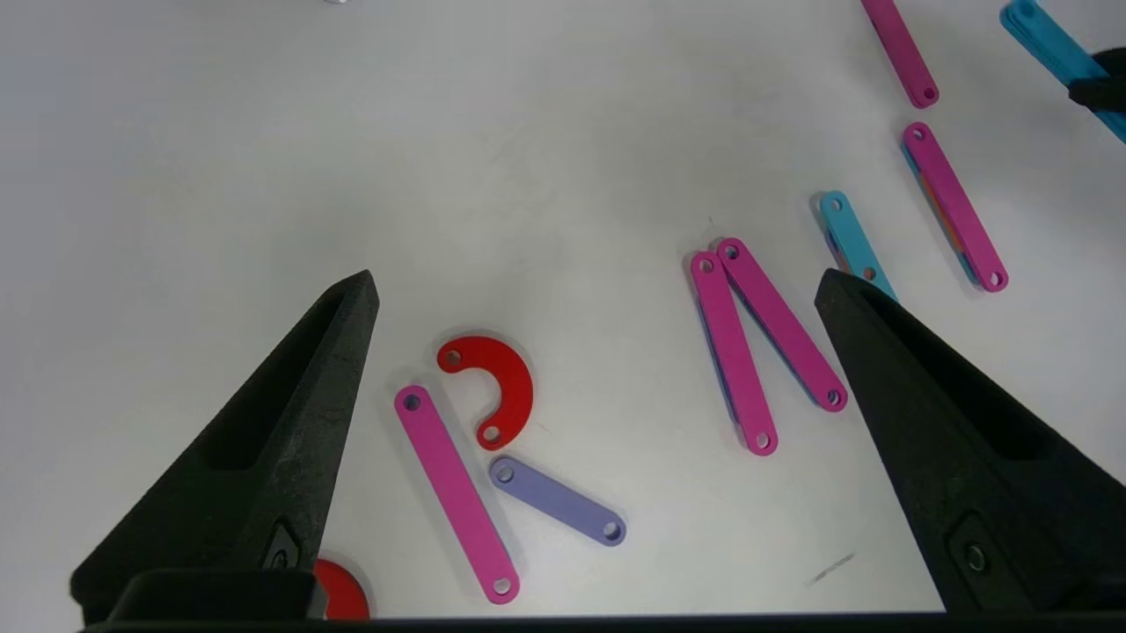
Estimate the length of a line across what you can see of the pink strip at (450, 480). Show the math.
True span ≈ 13.1 cm
Edges: (405, 387), (509, 600)
Span in the image = √((509 - 405)² + (600 - 387)²) = 237 px
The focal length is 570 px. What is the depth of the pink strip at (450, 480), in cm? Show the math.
Distance = focal length × true span / span in the image = 570 × 13.1 / 237 = 31.5 cm
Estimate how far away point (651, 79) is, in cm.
37.8
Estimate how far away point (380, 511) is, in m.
0.317
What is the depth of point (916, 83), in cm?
39.9
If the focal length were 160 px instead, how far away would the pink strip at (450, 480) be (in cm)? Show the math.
Distance = focal length × true span / span in the image = 160 × 13.1 / 237 = 8.8 cm
